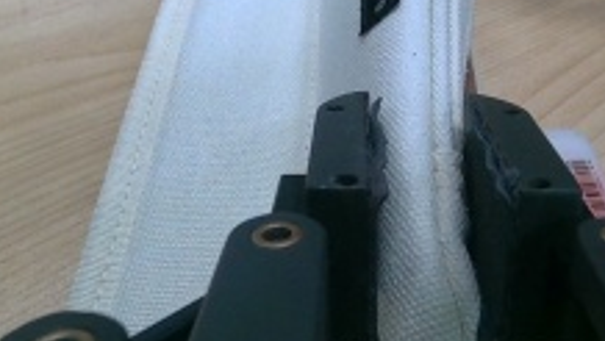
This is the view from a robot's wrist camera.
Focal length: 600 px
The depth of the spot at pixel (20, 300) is 6.8 inches.
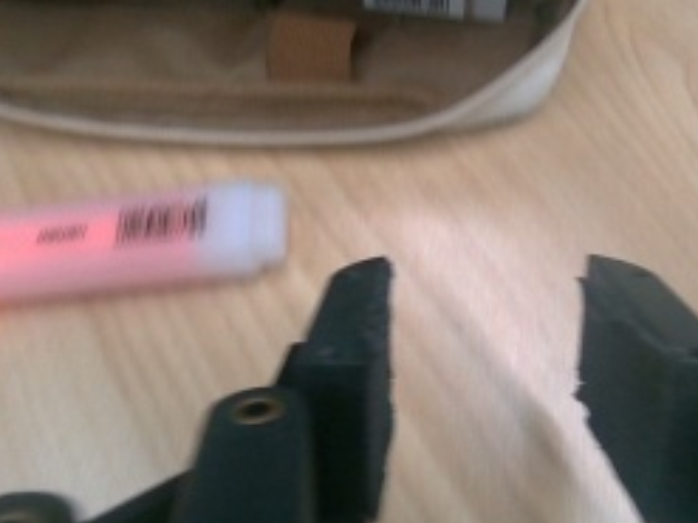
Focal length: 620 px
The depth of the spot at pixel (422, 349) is 5.8 inches.
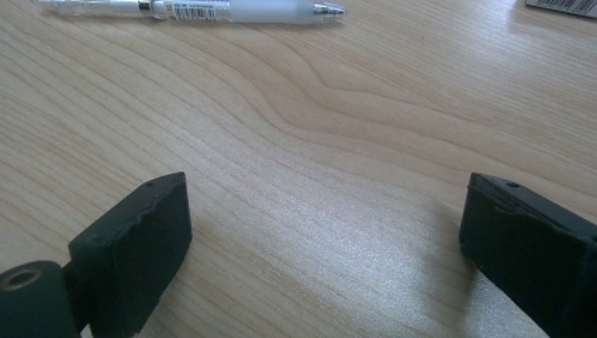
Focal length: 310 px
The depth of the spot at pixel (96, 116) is 4.8 inches.
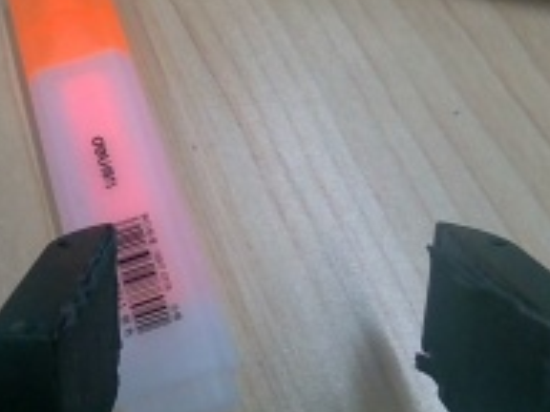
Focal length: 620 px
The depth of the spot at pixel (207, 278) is 4.7 inches.
